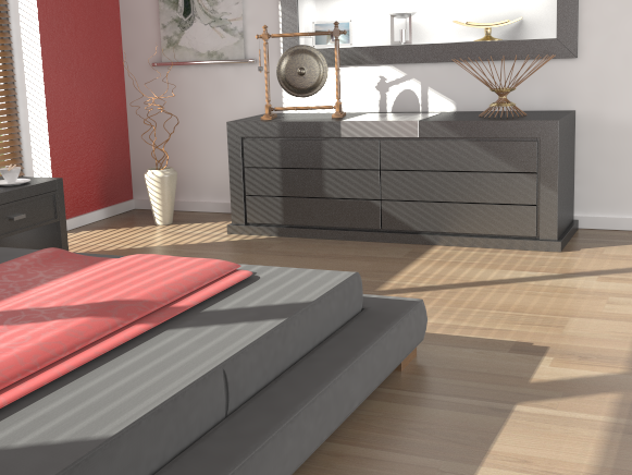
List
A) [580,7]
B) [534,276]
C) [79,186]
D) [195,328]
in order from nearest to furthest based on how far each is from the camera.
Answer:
[195,328]
[534,276]
[580,7]
[79,186]

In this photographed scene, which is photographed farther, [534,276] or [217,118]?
[217,118]

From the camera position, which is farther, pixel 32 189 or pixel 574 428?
pixel 32 189

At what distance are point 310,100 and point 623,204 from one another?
176cm

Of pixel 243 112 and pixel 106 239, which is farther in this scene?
pixel 243 112

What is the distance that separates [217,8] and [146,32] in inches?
20.5

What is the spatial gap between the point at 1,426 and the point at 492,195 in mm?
3170

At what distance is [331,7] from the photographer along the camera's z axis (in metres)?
5.60

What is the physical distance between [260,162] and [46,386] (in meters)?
3.07

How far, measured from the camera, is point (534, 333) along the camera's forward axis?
3380mm

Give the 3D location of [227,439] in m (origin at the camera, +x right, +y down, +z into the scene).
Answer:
(-0.19, 0.44, 2.10)

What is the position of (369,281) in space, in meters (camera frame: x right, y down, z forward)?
(0.22, 0.19, 4.13)

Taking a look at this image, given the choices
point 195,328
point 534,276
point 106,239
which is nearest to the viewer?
point 195,328

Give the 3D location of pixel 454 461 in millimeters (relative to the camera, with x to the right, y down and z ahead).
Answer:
(337, 548, 2412)

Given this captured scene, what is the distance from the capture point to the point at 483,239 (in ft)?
15.4

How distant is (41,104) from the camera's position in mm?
5254

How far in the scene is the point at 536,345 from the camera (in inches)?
128

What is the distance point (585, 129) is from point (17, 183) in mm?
2805

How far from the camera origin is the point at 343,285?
9.55ft

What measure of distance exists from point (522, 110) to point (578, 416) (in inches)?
105

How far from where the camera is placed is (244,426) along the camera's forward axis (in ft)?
7.12

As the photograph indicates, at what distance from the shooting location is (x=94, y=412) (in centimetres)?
195

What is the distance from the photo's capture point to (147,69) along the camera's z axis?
587cm
